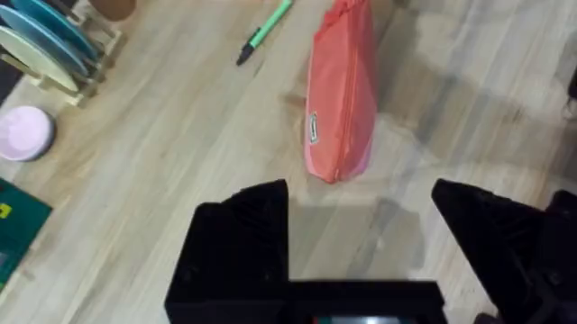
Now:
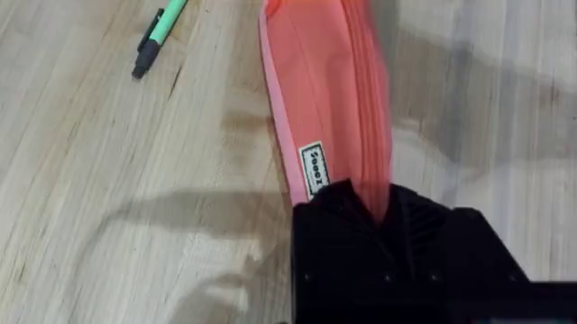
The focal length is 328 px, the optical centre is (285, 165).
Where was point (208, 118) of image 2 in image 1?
[271, 93]
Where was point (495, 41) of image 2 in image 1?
[480, 72]
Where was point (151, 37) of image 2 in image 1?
[251, 43]
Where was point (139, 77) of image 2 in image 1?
[239, 65]
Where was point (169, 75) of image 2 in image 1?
[255, 65]
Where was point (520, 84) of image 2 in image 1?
[491, 105]
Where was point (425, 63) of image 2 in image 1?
[419, 80]
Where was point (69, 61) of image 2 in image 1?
[206, 51]
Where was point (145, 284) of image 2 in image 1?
[219, 174]
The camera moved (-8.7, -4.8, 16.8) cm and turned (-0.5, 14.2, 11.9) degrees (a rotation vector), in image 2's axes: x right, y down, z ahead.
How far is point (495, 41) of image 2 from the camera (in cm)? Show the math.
Same point in image 1: (480, 72)
Lens distortion: small
Corrected for the turn = (480, 72) rotated by (0.5, -14.2, -11.9) degrees = (363, 51)
Parallax in x = 363 - 495 = -132 px
Pixels from centre = 363 - 285 = 78 px
Depth = (focal length * move right - pixels from centre * move ahead) / parallax = (328 * (-8.7) - 78 * 16.8) / (-132) = (-2853.6 - 1310.4) / (-132) = -4164 / (-132) = 31.5 cm
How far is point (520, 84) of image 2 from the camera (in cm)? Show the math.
Same point in image 1: (491, 105)
Lens distortion: small
Corrected for the turn = (491, 105) rotated by (0.5, -14.2, -11.9) degrees = (377, 79)
Parallax in x = 377 - 520 = -143 px
Pixels from centre = 377 - 285 = 92 px
Depth = (focal length * move right - pixels from centre * move ahead) / parallax = (328 * (-8.7) - 92 * 16.8) / (-143) = (-2853.6 - 1545.6) / (-143) = -4399.2 / (-143) = 30.8 cm
